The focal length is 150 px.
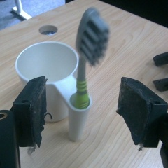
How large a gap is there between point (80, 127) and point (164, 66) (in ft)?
0.84

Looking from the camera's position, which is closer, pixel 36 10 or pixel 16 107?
pixel 16 107

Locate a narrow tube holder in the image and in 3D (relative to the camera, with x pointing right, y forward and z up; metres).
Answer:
(80, 116), at (-0.004, 0.151, -0.032)

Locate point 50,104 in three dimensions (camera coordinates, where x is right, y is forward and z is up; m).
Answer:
(-0.043, 0.190, -0.026)

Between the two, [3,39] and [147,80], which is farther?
[3,39]

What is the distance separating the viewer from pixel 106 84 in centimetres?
29.2

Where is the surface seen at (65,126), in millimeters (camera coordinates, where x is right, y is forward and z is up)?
(-29, 230, -65)

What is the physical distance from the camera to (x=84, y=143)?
0.22 metres

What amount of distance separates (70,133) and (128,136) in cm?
8.9

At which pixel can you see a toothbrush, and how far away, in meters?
(81, 74), 0.128 meters

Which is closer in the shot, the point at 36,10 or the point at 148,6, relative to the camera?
the point at 148,6

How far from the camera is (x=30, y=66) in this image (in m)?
0.20

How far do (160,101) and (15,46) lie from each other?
34.2 centimetres

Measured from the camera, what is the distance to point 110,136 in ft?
0.75

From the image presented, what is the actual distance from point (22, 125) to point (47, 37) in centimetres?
33.5

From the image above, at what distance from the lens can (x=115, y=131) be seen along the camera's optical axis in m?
0.23

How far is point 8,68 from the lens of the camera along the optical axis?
0.29 metres

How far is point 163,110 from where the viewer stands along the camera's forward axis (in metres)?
0.08

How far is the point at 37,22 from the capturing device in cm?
41.5
